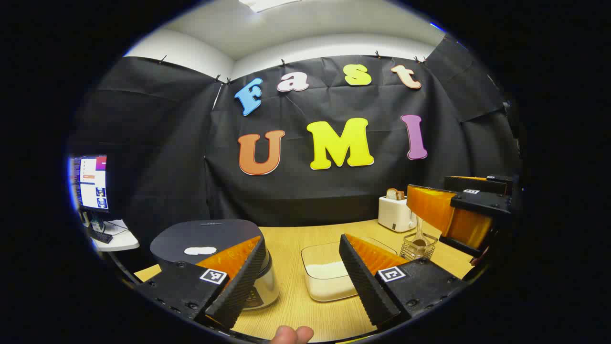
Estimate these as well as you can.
Farther one, the wooden table at x=291, y=239 or the spot at pixel x=292, y=72?
Answer: The spot at pixel x=292, y=72.
When you look at this picture and think about how far things are from the camera, which would you say is nearer, the spot at pixel x=284, y=249 or the spot at pixel x=200, y=85?
Answer: The spot at pixel x=284, y=249.
Find a white toaster. Give the pixel, then the depth in mm.
Answer: x=395, y=212, 515 mm
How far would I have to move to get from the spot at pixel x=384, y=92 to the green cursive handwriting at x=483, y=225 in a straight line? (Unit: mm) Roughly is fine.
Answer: Not visible.
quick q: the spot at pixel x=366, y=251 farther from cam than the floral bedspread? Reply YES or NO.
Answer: Floral bedspread not found.
